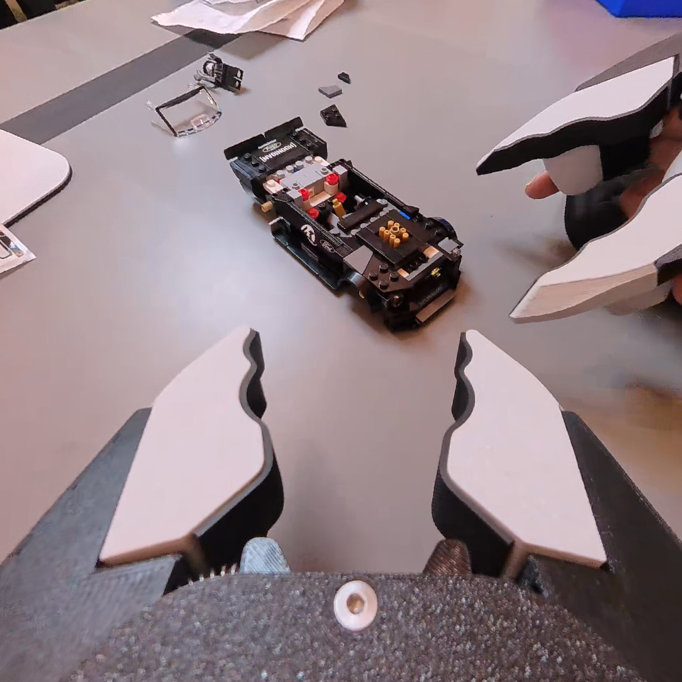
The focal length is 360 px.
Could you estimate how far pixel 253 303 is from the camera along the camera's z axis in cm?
22.2

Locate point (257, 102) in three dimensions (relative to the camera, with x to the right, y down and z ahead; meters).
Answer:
(-0.073, -0.212, 0.338)

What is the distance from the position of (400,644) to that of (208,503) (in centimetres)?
4.0

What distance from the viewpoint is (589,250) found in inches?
5.86

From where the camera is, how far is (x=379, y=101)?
1.123 ft

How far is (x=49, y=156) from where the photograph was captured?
28.9 cm

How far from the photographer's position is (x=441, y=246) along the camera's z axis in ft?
0.701

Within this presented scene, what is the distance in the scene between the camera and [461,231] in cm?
25.4

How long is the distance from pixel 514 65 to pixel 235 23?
286 millimetres

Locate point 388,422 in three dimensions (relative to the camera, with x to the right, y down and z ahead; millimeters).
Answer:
(25, 42, 182)

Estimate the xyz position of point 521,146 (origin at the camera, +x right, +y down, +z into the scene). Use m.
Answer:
(0.100, -0.106, 0.198)

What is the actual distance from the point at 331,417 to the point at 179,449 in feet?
0.367

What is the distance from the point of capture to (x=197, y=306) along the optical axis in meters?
0.221

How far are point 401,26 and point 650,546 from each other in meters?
0.539

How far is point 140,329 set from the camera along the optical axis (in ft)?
0.699

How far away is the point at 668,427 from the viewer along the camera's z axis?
0.582ft

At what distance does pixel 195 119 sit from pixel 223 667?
367 mm

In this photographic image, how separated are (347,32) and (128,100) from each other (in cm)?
24.5
